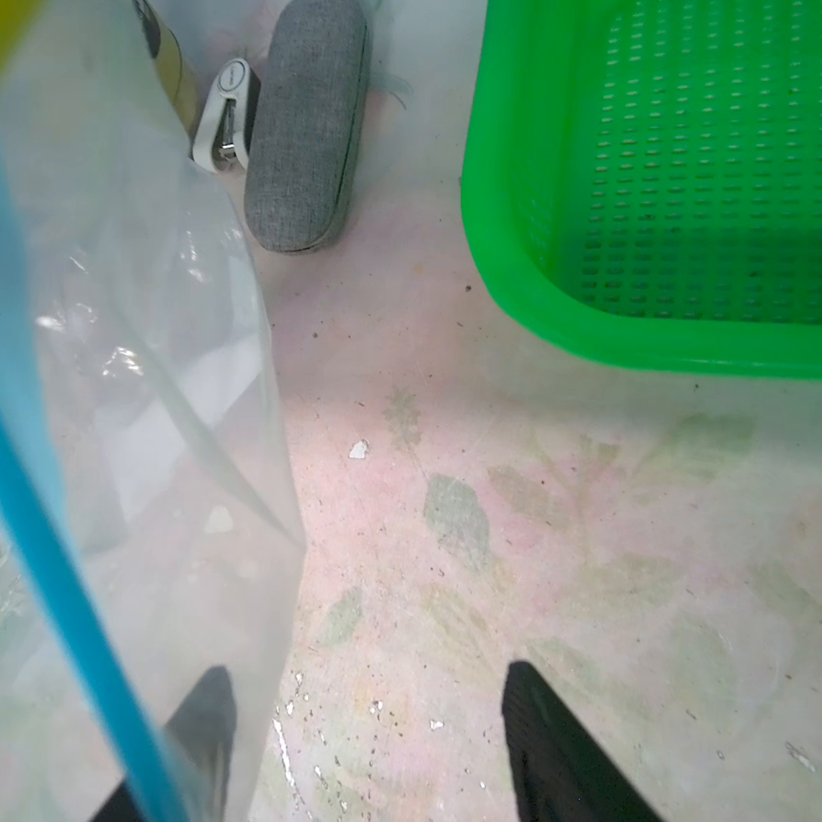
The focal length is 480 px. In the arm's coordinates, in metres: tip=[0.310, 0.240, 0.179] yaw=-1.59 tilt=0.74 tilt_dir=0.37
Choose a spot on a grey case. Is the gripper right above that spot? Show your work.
Grey case: at (309, 114)
Spot straight below the gripper: (465, 585)
Gap right in the image ≈ -0.075 m
Gap up in the image ≈ 0.251 m
Image right, in the arm's axes = (cos(yaw), sin(yaw)) = (cos(-1.59), sin(-1.59)) = (-0.019, -1.000)
Image up, in the arm's axes = (-sin(yaw), cos(yaw)) = (1.000, -0.019)
Move = gap right * image right + gap up * image up = -0.075 * (-0.019, -1.000) + 0.251 * (1.000, -0.019) = (0.252, 0.070) m
Goal = tip + move = (0.310, 0.240) + (0.252, 0.070) = (0.562, 0.310) m
Distance to move = sqrt(0.252^2 + 0.070^2) = 0.262 m
Lined up (within 0.02 m)? 0.262 >= 0.02, so no
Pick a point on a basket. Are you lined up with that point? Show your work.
Basket: at (715, 114)
Spot straight below the gripper: (465, 585)
Gap right in the image ≈ 0.135 m
Gap up in the image ≈ 0.219 m
Image right, in the arm's axes = (cos(yaw), sin(yaw)) = (cos(-1.59), sin(-1.59)) = (-0.019, -1.000)
Image up, in the arm's axes = (-sin(yaw), cos(yaw)) = (1.000, -0.019)
Move = gap right * image right + gap up * image up = 0.135 * (-0.019, -1.000) + 0.219 * (1.000, -0.019) = (0.216, -0.139) m
Goal = tip + move = (0.310, 0.240) + (0.216, -0.139) = (0.526, 0.101) m
Distance to move = sqrt(0.216^2 + (-0.139)^2) = 0.257 m
Lined up (within 0.02 m)? 0.257 >= 0.02, so no
